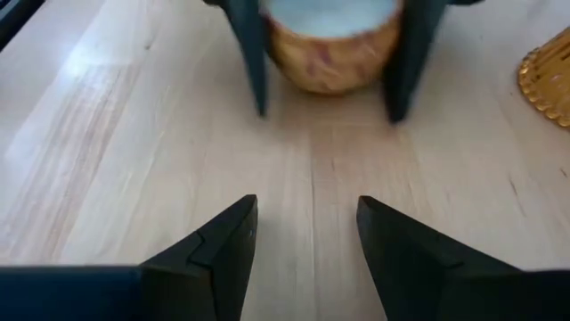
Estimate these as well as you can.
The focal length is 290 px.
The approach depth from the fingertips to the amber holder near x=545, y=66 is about 52 millimeters.
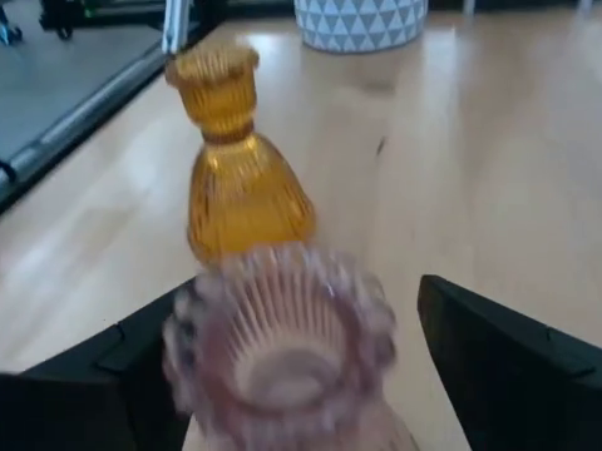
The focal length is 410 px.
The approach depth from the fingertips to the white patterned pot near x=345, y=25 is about 307 millimeters.
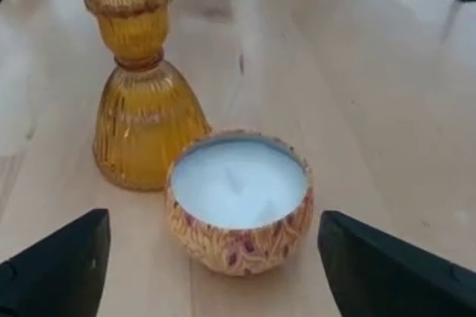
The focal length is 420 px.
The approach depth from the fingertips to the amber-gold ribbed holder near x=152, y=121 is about 100 millimeters.
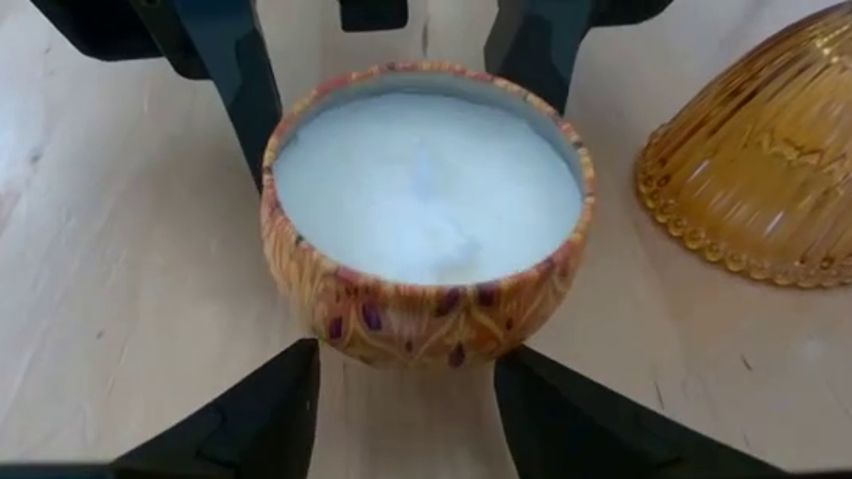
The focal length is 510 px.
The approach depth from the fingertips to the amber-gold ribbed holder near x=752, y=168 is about 40 millimeters.
